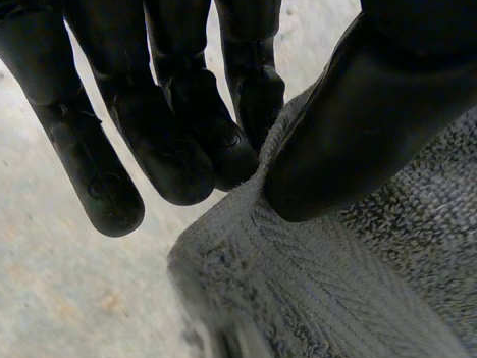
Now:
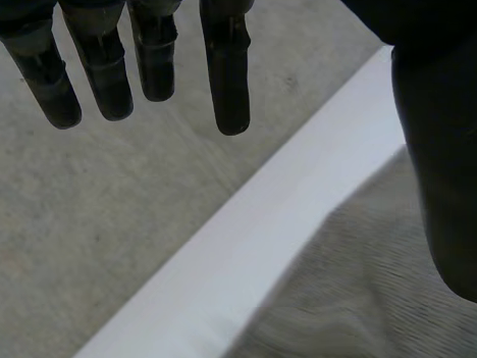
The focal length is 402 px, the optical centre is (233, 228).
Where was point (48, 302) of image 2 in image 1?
out of view
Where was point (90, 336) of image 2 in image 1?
out of view
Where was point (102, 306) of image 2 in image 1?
out of view
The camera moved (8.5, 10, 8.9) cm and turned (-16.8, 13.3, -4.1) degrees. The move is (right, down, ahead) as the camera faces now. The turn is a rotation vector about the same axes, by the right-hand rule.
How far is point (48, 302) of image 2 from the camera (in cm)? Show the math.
In image 1: out of view, so can't triangulate
Depth ~ 55.4 cm
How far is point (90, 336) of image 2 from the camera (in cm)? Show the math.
In image 1: out of view, so can't triangulate
Depth ~ 58.0 cm
